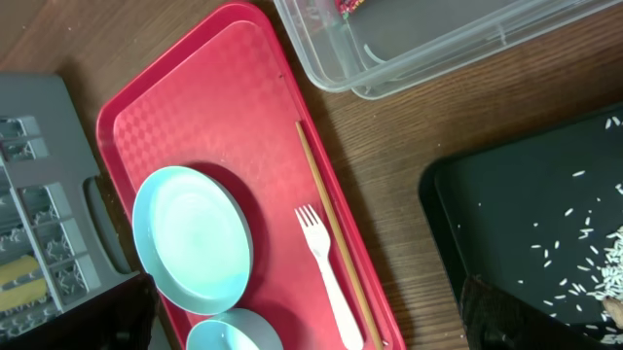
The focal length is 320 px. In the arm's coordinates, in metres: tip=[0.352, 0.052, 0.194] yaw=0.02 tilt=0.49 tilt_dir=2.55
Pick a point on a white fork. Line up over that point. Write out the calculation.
White fork: pixel (314, 229)
Where the gripper would land: (402, 180)
Error right in the picture ≈ -0.081 m
Error up in the picture ≈ -0.054 m
Picture right, in the arm's axes = (cos(yaw), sin(yaw)) = (cos(0.02), sin(0.02)) = (1.000, 0.020)
Picture up, in the arm's axes = (-sin(yaw), cos(yaw)) = (-0.020, 1.000)
Move = error right × picture right + error up × picture up = -0.081 × (1.000, 0.020) + (-0.054) × (-0.020, 1.000) = (-0.080, -0.056) m
Target = tip + move = (0.352, 0.052) + (-0.080, -0.056) = (0.272, -0.004) m
Distance to move = √((-0.080)² + (-0.056)²) = 0.098 m
Lined up to begin with (within 0.02 m)? 0.098 ≥ 0.02, so no
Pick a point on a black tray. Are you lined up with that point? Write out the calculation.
Black tray: pixel (504, 188)
Where the gripper would land: (402, 180)
Error right in the picture ≈ 0.079 m
Error up in the picture ≈ 0.000 m
Picture right, in the arm's axes = (cos(yaw), sin(yaw)) = (cos(0.02), sin(0.02)) = (1.000, 0.020)
Picture up, in the arm's axes = (-sin(yaw), cos(yaw)) = (-0.020, 1.000)
Move = error right × picture right + error up × picture up = 0.079 × (1.000, 0.020) + 0.000 × (-0.020, 1.000) = (0.079, 0.002) m
Target = tip + move = (0.352, 0.052) + (0.079, 0.002) = (0.431, 0.054) m
Distance to move = √(0.079² + 0.002²) = 0.079 m
Lined up (within 0.02 m)? 0.079 ≥ 0.02, so no
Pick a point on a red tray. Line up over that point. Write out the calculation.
Red tray: pixel (204, 115)
Where the gripper would land: (402, 180)
Error right in the picture ≈ -0.218 m
Error up in the picture ≈ 0.059 m
Picture right, in the arm's axes = (cos(yaw), sin(yaw)) = (cos(0.02), sin(0.02)) = (1.000, 0.020)
Picture up, in the arm's axes = (-sin(yaw), cos(yaw)) = (-0.020, 1.000)
Move = error right × picture right + error up × picture up = -0.218 × (1.000, 0.020) + 0.059 × (-0.020, 1.000) = (-0.219, 0.055) m
Target = tip + move = (0.352, 0.052) + (-0.219, 0.055) = (0.133, 0.107) m
Distance to move = √((-0.219)² + 0.055²) = 0.226 m
Lined up to begin with (within 0.02 m)? 0.226 ≥ 0.02, so no
